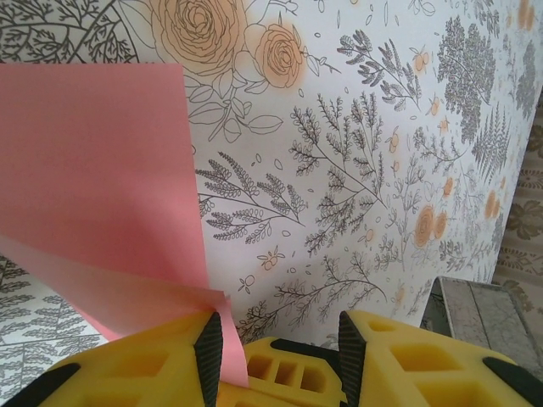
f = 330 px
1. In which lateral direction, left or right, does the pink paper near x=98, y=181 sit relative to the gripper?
left
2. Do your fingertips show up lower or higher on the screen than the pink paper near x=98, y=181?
lower
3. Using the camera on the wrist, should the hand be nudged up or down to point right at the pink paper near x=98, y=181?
up
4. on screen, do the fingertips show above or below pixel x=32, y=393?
above
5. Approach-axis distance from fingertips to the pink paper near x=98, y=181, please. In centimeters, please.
approx. 2.7 cm
